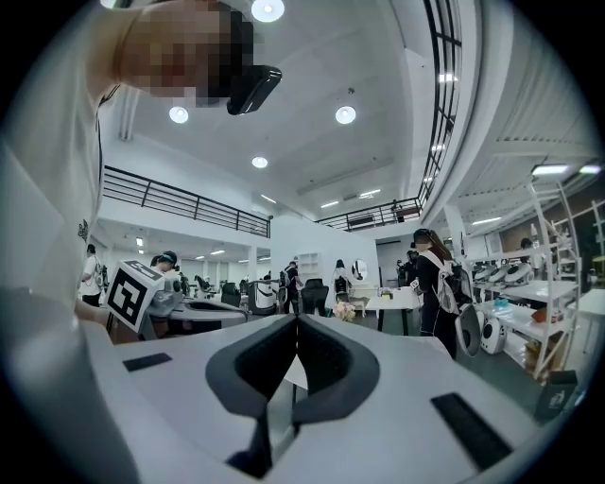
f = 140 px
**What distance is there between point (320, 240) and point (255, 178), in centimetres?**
430.0cm

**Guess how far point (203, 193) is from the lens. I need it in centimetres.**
428.9cm

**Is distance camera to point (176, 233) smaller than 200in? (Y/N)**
Y

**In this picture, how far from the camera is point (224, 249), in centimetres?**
564.8cm

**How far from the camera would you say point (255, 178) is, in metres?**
6.124m

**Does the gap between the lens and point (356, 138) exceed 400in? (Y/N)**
N

